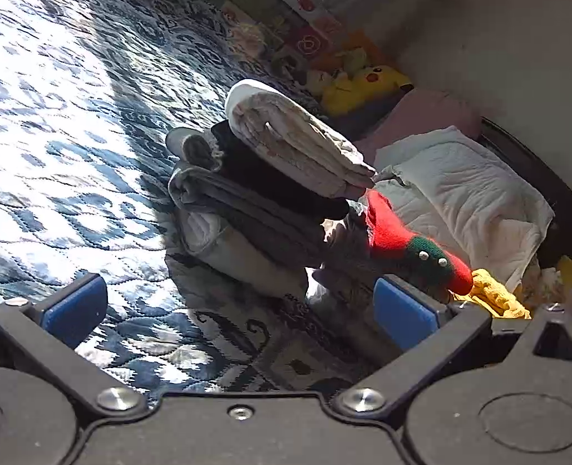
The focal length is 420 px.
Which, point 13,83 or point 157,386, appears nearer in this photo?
point 157,386

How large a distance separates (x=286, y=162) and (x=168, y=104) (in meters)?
0.38

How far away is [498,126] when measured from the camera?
1373mm

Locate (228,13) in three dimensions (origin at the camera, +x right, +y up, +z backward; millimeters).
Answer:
(-232, 927, -1580)

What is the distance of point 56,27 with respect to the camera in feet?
2.08

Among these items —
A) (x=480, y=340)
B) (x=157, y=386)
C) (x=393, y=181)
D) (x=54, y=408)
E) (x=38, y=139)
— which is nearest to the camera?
(x=54, y=408)

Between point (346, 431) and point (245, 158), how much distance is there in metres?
0.46

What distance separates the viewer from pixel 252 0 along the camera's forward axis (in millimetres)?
1548

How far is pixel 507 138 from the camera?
1.33m

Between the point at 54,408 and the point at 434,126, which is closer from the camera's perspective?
the point at 54,408

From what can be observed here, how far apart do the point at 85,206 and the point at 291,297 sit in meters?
0.30

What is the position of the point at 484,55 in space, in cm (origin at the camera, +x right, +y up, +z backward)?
(87.6, 72.2, -151.8)

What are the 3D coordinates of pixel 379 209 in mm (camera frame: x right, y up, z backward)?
(149, 35, -651)

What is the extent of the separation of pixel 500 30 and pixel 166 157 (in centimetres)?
160.6

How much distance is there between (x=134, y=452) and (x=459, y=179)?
3.722ft

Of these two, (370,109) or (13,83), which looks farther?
(370,109)

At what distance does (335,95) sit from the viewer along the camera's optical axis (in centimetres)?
178.5

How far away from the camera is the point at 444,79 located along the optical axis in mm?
1637

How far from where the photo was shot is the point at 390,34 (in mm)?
1814

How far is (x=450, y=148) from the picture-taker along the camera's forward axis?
1.14 m

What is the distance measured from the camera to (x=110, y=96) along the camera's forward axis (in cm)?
62.5

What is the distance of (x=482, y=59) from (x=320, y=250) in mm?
1430

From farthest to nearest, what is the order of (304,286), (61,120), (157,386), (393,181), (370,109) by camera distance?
1. (370,109)
2. (393,181)
3. (304,286)
4. (61,120)
5. (157,386)
